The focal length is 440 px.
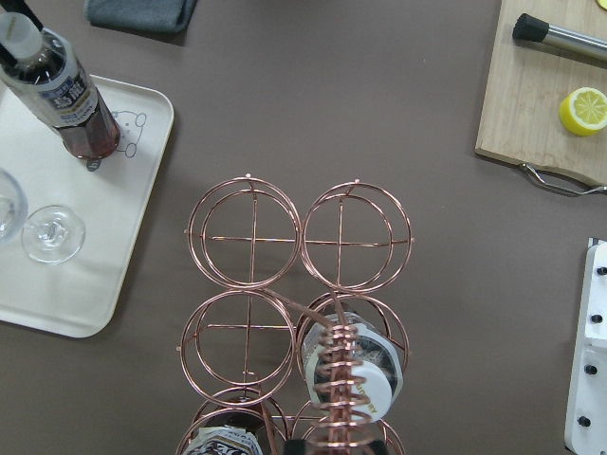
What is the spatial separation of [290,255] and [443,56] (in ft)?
1.120

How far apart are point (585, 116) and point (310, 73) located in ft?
1.156

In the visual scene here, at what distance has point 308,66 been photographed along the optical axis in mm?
578

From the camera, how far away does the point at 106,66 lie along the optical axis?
557 mm

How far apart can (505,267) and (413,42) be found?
0.321m

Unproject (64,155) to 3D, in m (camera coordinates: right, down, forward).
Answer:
(-0.288, -0.089, 0.529)

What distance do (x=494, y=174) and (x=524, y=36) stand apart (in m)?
0.190

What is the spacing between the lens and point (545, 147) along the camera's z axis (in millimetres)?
563

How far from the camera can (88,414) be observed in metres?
0.476

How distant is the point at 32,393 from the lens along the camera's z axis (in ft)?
1.560

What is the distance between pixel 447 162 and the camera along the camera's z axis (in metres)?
0.565

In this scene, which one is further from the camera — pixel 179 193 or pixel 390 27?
pixel 390 27

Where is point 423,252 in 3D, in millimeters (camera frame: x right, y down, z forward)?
(146, 28, 539)

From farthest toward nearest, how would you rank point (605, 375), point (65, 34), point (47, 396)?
point (65, 34) > point (605, 375) > point (47, 396)

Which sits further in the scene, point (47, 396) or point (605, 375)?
point (605, 375)

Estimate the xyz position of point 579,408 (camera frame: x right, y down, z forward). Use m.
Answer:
(0.316, 0.205, 0.504)

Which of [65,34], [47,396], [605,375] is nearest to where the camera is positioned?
[47,396]

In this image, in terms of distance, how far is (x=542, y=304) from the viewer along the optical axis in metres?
0.537

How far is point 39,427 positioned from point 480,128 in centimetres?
62.1

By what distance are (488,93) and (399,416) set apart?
0.418 metres

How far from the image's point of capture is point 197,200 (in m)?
0.532

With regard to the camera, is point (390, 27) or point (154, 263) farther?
point (390, 27)

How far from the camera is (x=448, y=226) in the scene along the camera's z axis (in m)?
0.548
